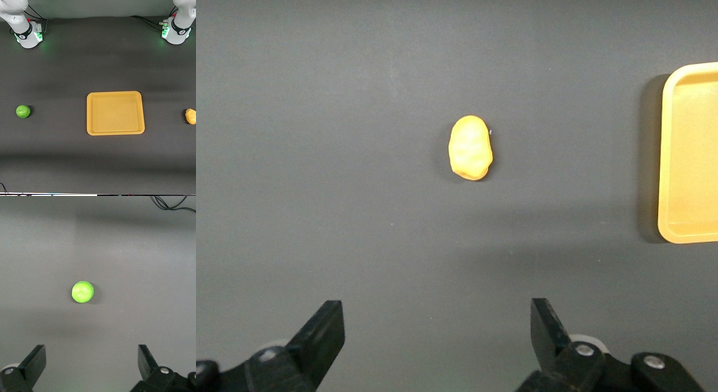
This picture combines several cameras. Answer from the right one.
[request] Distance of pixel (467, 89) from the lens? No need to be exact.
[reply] 49 centimeters.
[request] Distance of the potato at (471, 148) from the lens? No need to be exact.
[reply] 46 centimeters.
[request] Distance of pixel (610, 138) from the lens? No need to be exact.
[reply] 50 centimeters.
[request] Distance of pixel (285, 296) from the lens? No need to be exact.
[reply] 57 centimeters.
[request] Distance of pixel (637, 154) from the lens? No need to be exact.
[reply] 50 centimeters.
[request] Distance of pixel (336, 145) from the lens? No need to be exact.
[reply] 51 centimeters.
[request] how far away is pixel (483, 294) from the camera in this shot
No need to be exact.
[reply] 55 centimeters.
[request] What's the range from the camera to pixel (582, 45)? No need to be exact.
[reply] 47 centimeters.
